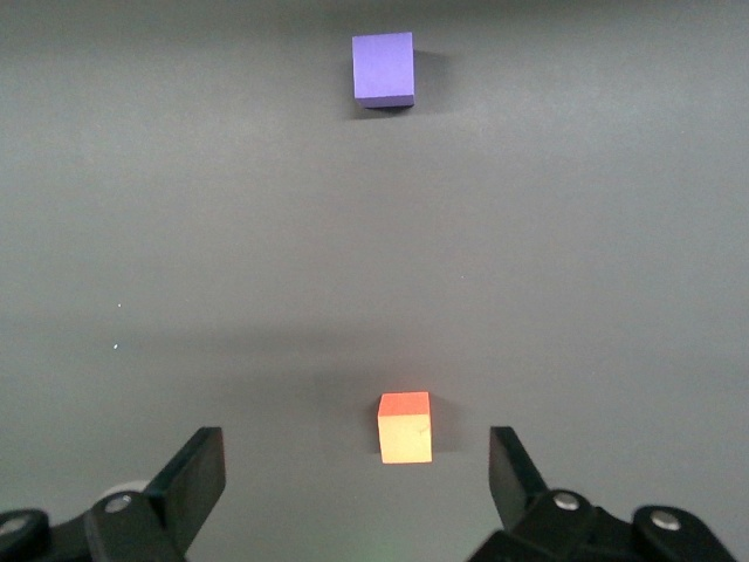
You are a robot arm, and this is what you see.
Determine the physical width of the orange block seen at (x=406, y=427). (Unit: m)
0.062
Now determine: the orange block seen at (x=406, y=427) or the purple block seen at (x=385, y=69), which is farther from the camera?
orange block
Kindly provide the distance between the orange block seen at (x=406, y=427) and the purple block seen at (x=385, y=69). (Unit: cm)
39.7
